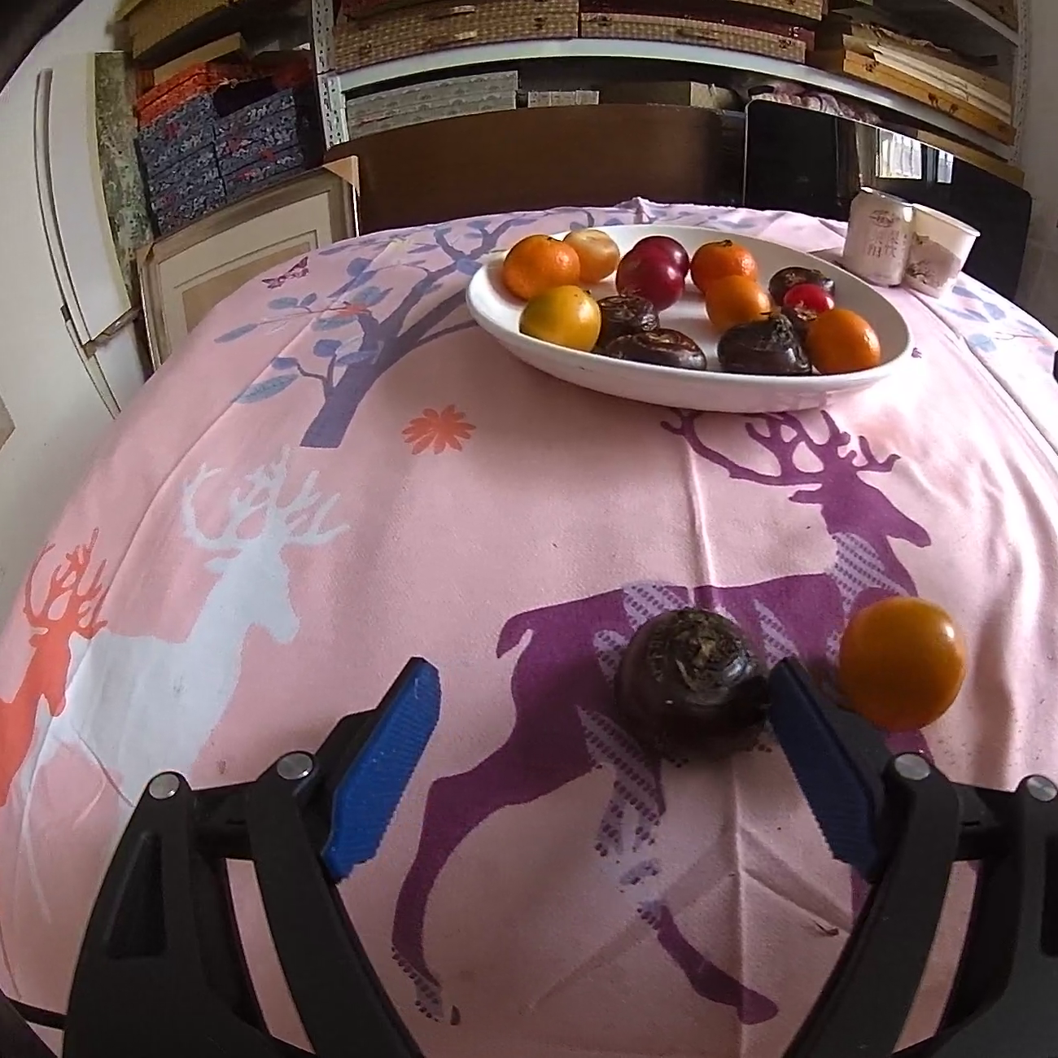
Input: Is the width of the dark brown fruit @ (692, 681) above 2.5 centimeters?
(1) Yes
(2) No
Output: (1) Yes
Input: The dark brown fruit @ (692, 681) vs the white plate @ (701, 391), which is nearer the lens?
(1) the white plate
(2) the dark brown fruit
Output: (2) the dark brown fruit
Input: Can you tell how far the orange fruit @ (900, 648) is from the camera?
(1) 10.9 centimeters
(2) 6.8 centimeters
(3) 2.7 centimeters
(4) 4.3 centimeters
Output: (1) 10.9 centimeters
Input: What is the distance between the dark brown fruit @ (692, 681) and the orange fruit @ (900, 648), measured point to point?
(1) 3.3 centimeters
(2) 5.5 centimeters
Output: (2) 5.5 centimeters
